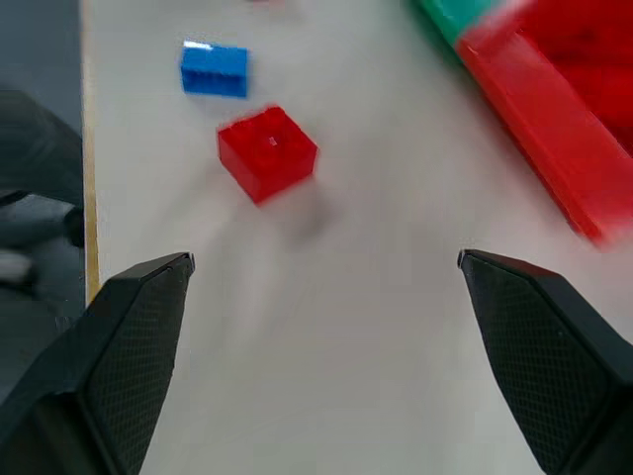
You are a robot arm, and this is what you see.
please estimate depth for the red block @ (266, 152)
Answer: 16.9 centimetres
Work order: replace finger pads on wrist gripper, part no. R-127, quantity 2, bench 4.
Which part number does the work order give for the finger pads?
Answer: The part number given is R-127.
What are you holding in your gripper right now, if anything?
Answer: Nothing, it's empty
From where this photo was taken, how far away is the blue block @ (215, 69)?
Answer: 19.5 centimetres
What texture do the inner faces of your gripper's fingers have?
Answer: They have a fine, grid-like texture.
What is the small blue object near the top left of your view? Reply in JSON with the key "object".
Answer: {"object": "block"}
